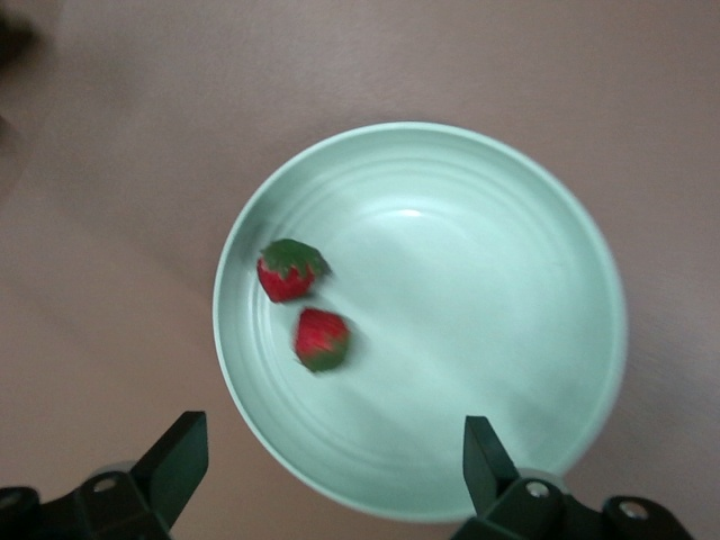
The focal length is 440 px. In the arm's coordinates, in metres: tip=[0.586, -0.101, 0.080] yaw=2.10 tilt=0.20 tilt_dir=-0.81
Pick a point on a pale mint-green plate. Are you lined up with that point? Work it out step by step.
Pale mint-green plate: at (474, 281)
Spot straight below the gripper: (372, 368)
Gap right in the picture ≈ 0.054 m
Gap up in the picture ≈ 0.049 m
Picture right, in the arm's axes = (cos(yaw), sin(yaw)) = (cos(2.10), sin(2.10)) = (-0.505, 0.863)
Picture up, in the arm's axes = (-sin(yaw), cos(yaw)) = (-0.863, -0.505)
Move = gap right * picture right + gap up * picture up = 0.054 * (-0.505, 0.863) + 0.049 * (-0.863, -0.505) = (-0.070, 0.022) m
Goal = tip + move = (0.586, -0.101) + (-0.070, 0.022) = (0.516, -0.079) m
Length of the move = sqrt((-0.070)^2 + 0.022^2) = 0.073 m
Lined up (within 0.02 m)? 0.073 >= 0.02, so no
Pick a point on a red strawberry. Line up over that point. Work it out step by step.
Red strawberry: at (321, 334)
Spot straight below the gripper: (372, 368)
Gap right in the picture ≈ -0.022 m
Gap up in the picture ≈ 0.024 m
Picture right, in the arm's axes = (cos(yaw), sin(yaw)) = (cos(2.10), sin(2.10)) = (-0.505, 0.863)
Picture up, in the arm's axes = (-sin(yaw), cos(yaw)) = (-0.863, -0.505)
Move = gap right * picture right + gap up * picture up = -0.022 * (-0.505, 0.863) + 0.024 * (-0.863, -0.505) = (-0.010, -0.031) m
Goal = tip + move = (0.586, -0.101) + (-0.010, -0.031) = (0.576, -0.132) m
Length of the move = sqrt((-0.010)^2 + (-0.031)^2) = 0.033 m
Lined up already (within 0.02 m)? 0.033 >= 0.02, so no
